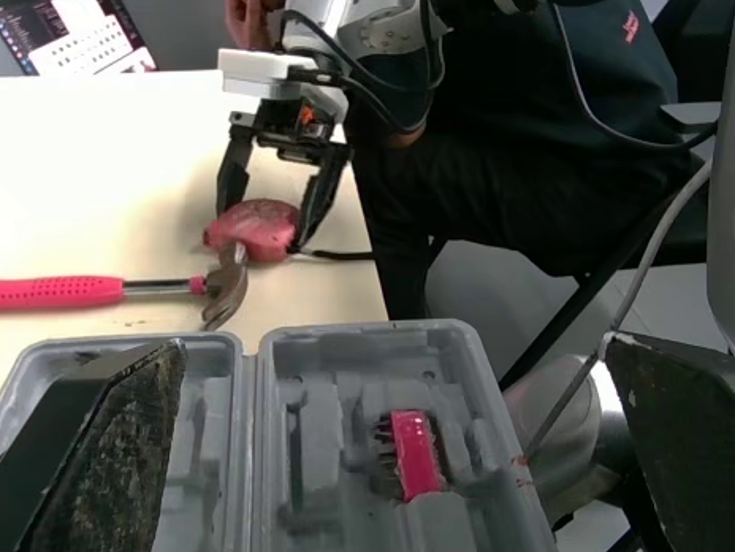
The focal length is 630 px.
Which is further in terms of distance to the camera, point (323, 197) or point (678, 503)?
point (323, 197)

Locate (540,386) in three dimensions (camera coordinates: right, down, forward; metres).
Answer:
(0.121, 0.077, 0.438)

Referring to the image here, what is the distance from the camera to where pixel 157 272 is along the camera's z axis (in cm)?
41.0

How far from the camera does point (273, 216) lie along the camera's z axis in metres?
0.432

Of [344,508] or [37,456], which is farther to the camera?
[344,508]

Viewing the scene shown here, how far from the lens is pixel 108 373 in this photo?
0.246ft

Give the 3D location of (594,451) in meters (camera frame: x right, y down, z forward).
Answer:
(0.145, 0.112, 0.399)

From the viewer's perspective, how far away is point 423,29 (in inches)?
16.89

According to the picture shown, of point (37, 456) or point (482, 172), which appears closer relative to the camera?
point (37, 456)

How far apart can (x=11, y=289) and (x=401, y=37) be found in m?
0.307

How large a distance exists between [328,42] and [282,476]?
0.905ft

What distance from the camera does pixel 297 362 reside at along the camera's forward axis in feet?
1.096

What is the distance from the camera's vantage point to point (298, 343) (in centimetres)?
33.5

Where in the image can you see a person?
[526, 89]

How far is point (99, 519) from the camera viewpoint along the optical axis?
66mm

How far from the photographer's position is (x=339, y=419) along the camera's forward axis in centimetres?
29.9

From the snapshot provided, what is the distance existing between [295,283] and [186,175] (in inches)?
6.89
